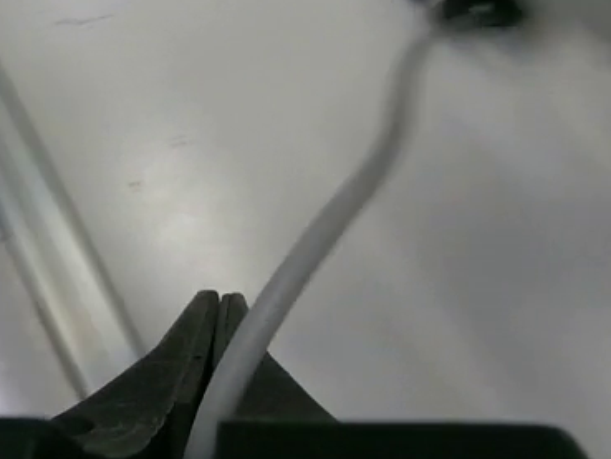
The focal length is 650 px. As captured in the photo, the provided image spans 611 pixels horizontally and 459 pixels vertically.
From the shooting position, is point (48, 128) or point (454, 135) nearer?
point (48, 128)

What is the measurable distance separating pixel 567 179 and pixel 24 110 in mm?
376

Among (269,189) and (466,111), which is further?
(466,111)

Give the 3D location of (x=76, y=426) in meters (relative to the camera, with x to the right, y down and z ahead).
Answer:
(-0.026, 0.022, 0.072)

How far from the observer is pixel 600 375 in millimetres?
410

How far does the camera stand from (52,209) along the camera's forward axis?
410 millimetres

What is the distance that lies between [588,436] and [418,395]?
0.102 meters

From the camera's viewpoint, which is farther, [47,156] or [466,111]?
[466,111]

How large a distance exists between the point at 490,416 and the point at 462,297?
0.239 feet

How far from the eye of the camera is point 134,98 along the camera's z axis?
44.5 centimetres

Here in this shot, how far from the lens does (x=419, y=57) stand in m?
0.482

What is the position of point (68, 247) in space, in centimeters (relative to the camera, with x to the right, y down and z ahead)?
(-15.1, 1.2, 40.2)

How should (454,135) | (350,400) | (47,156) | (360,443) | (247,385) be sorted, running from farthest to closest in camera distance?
(454,135)
(47,156)
(350,400)
(247,385)
(360,443)

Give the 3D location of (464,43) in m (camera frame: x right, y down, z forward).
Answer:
(0.116, -0.137, 0.490)

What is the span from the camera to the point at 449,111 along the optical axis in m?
0.468

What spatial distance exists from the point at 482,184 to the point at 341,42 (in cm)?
14.5

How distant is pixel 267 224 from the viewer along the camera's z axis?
422 mm

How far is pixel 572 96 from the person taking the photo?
0.482 m

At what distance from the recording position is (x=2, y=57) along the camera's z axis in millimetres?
447

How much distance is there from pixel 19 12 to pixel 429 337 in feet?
1.215

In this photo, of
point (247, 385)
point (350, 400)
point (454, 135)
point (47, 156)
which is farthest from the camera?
point (454, 135)

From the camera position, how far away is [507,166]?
0.457 meters

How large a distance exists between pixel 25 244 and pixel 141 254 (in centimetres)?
7.5
